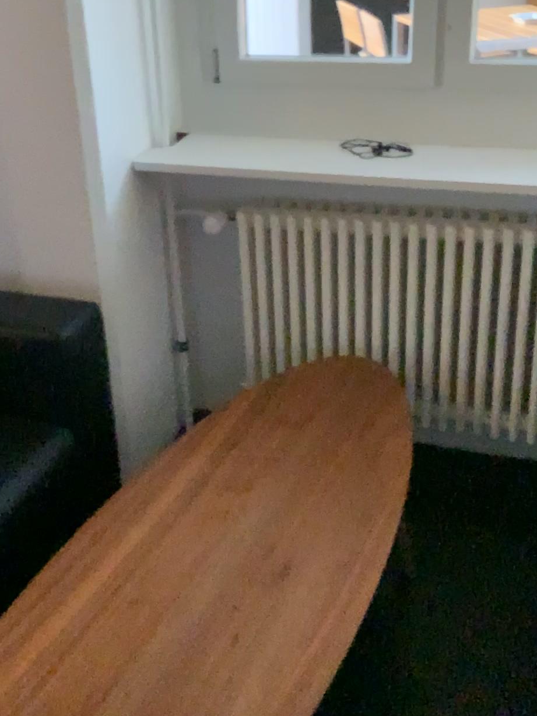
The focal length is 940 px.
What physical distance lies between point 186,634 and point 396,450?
26.7 inches

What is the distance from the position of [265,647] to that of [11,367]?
0.91 meters

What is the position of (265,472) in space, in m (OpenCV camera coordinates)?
(-0.01, 0.24, 2.01)

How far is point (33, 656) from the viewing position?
1.54 m

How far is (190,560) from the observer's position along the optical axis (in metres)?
1.76

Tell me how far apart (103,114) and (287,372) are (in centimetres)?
81

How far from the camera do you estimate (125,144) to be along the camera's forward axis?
7.60 feet

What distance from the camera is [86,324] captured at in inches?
85.2

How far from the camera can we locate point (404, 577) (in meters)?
2.29

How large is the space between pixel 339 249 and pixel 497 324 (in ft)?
1.48

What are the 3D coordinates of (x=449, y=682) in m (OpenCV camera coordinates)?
(0.37, 0.67, 2.00)

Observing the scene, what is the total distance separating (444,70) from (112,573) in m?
1.48

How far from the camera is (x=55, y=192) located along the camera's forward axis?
226cm

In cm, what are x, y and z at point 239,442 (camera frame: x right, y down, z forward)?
(-7, 19, 211)

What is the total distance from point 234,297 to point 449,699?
3.99 ft

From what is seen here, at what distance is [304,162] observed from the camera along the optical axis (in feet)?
7.50

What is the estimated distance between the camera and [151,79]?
240 centimetres

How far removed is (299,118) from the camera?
255 centimetres
